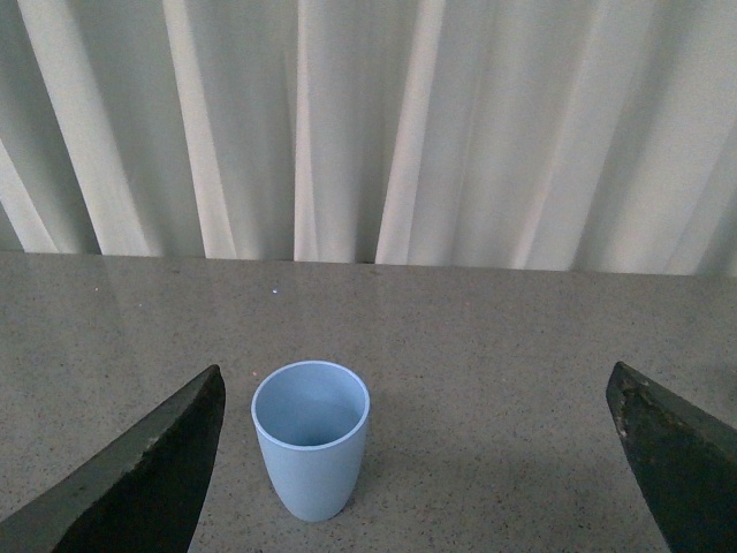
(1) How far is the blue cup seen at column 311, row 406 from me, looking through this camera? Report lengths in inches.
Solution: 13.9
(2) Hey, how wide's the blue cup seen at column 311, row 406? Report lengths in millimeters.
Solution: 67
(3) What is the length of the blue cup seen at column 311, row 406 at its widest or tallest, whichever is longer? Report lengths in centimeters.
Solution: 11.8
